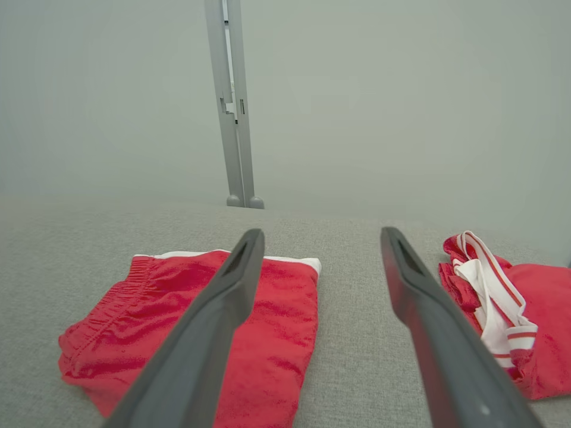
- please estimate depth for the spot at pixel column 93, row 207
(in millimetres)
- 504 mm
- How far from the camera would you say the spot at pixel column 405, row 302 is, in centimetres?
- 8 cm
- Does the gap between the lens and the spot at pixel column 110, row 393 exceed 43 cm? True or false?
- False
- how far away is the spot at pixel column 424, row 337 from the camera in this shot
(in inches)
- 3 in
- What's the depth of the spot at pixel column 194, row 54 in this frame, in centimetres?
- 71 cm
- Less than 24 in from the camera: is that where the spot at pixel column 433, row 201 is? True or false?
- False
